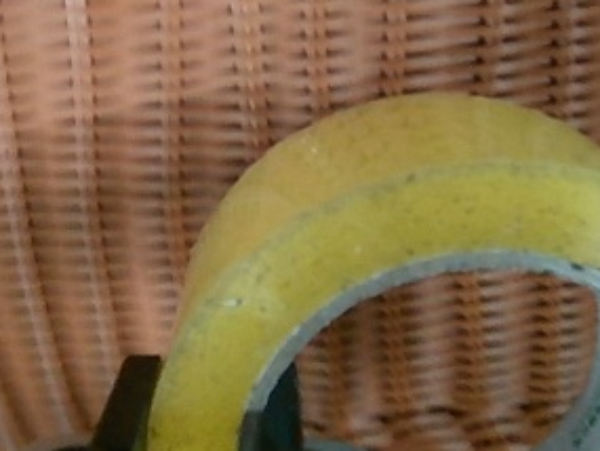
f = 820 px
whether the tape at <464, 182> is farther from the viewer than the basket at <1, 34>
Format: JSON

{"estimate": false}

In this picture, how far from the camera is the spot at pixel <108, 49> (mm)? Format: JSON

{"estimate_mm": 213}

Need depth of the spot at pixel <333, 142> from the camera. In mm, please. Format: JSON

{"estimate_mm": 148}

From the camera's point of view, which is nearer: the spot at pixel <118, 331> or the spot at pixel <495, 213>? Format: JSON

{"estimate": "spot at pixel <495, 213>"}

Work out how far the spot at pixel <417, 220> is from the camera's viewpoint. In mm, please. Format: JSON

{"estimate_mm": 127}

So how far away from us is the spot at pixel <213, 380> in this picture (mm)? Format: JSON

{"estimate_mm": 135}

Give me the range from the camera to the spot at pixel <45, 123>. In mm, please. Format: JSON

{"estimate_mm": 219}

